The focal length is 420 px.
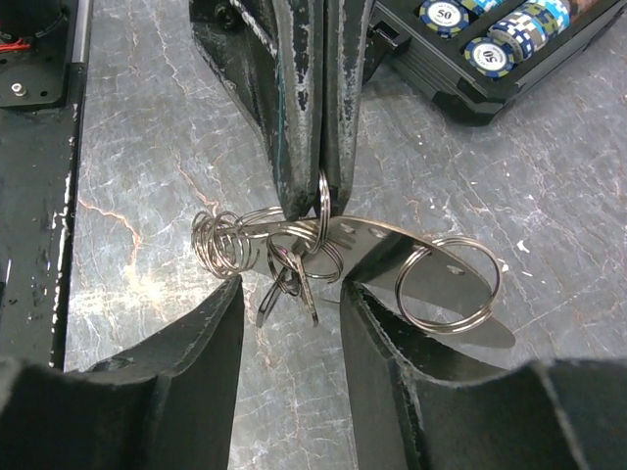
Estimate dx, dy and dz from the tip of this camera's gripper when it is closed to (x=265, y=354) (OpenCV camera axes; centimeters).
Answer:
(-2.6, 6.7, 14.7)

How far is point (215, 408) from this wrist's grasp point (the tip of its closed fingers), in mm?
64

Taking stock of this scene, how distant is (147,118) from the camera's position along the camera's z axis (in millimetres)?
364

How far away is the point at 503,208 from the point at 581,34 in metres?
0.16

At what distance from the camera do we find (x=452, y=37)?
1.129 feet

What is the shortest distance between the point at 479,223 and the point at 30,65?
0.41 meters

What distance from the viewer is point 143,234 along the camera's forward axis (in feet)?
1.06

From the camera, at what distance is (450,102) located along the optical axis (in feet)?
1.16

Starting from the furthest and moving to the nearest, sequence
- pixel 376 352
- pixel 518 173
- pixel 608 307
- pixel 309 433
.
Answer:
pixel 518 173 → pixel 608 307 → pixel 309 433 → pixel 376 352

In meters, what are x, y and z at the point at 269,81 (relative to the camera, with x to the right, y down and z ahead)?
(-0.011, -0.039, 0.107)

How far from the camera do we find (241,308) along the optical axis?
131 millimetres

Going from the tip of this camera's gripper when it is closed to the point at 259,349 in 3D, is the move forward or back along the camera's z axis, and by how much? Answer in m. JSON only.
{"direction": "forward", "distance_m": 0.148}

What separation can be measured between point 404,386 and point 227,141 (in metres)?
0.33

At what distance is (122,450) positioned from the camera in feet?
0.17

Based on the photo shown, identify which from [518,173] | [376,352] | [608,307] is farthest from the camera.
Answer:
[518,173]

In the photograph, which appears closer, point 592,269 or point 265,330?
point 265,330

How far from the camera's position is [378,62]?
0.36 metres

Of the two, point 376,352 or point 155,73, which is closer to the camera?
point 376,352

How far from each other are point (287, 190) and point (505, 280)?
0.28 meters

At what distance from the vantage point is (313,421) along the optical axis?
0.28 metres

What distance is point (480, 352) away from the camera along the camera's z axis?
0.31 m

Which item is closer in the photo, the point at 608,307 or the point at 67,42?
the point at 608,307

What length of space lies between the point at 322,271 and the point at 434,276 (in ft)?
0.11

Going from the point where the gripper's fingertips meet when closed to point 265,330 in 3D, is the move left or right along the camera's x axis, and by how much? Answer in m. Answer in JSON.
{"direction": "left", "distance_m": 0.027}

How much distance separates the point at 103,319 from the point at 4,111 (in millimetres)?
213

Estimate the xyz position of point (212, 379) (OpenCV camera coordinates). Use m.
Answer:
(-0.021, 0.030, 0.088)

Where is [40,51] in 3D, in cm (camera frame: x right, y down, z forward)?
(-24.7, -16.6, 37.0)
